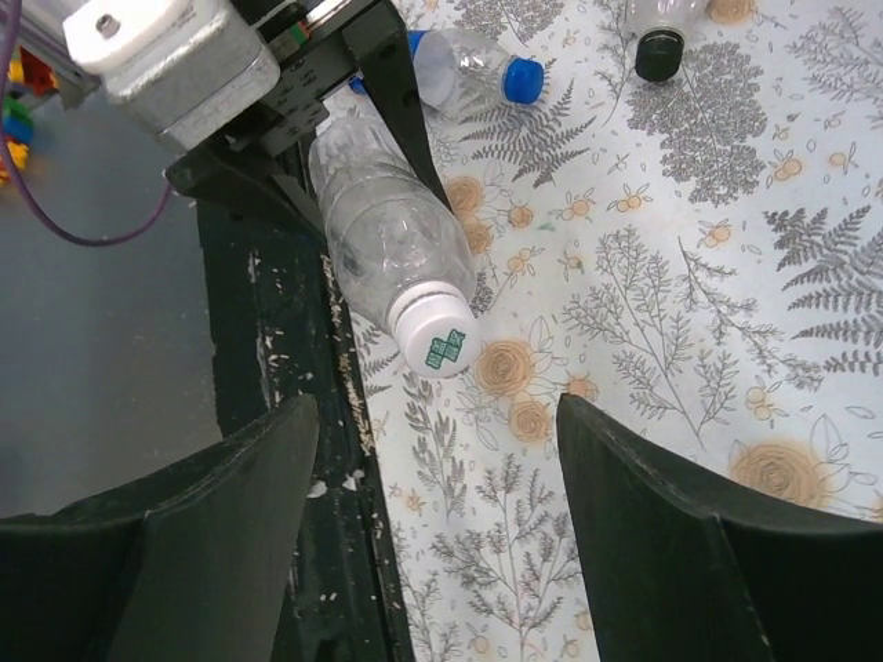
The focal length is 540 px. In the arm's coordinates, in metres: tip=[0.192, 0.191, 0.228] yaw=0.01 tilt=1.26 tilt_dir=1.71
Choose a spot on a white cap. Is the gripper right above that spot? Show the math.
White cap: pixel (433, 324)
Going straight down, the gripper lands at: (570, 483)
Offset right in the image ≈ -0.011 m
Offset up in the image ≈ 0.034 m
Image right, in the arm's axes = (cos(yaw), sin(yaw)) = (cos(0.01), sin(0.01)) = (1.000, 0.010)
Image up, in the arm's axes = (-sin(yaw), cos(yaw)) = (-0.010, 1.000)
Move = offset right * image right + offset up * image up = -0.011 * (1.000, 0.010) + 0.034 * (-0.010, 1.000) = (-0.011, 0.034) m
New position = tip + move = (0.192, 0.191) + (-0.011, 0.034) = (0.181, 0.225) m
Distance to move = sqrt((-0.011)^2 + 0.034^2) = 0.036 m
Lined up (within 0.02 m)? 0.036 >= 0.02, so no
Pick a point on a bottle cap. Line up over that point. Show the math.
Bottle cap: pixel (660, 47)
Going straight down, the gripper lands at: (570, 483)
Offset right in the image ≈ 0.091 m
Offset up in the image ≈ 0.277 m
Image right, in the arm's axes = (cos(yaw), sin(yaw)) = (cos(0.01), sin(0.01)) = (1.000, 0.010)
Image up, in the arm's axes = (-sin(yaw), cos(yaw)) = (-0.010, 1.000)
Move = offset right * image right + offset up * image up = 0.091 * (1.000, 0.010) + 0.277 * (-0.010, 1.000) = (0.088, 0.278) m
New position = tip + move = (0.192, 0.191) + (0.088, 0.278) = (0.280, 0.469) m
Distance to move = sqrt(0.088^2 + 0.278^2) = 0.292 m
Lined up before moving (within 0.02 m)? 0.292 >= 0.02, so no
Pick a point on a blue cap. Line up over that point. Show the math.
Blue cap: pixel (522, 82)
Going straight down, the gripper lands at: (570, 483)
Offset right in the image ≈ -0.003 m
Offset up in the image ≈ 0.278 m
Image right, in the arm's axes = (cos(yaw), sin(yaw)) = (cos(0.01), sin(0.01)) = (1.000, 0.010)
Image up, in the arm's axes = (-sin(yaw), cos(yaw)) = (-0.010, 1.000)
Move = offset right * image right + offset up * image up = -0.003 * (1.000, 0.010) + 0.278 * (-0.010, 1.000) = (-0.006, 0.278) m
New position = tip + move = (0.192, 0.191) + (-0.006, 0.278) = (0.186, 0.469) m
Distance to move = sqrt((-0.006)^2 + 0.278^2) = 0.278 m
Lined up before moving (within 0.02 m)? 0.278 >= 0.02, so no
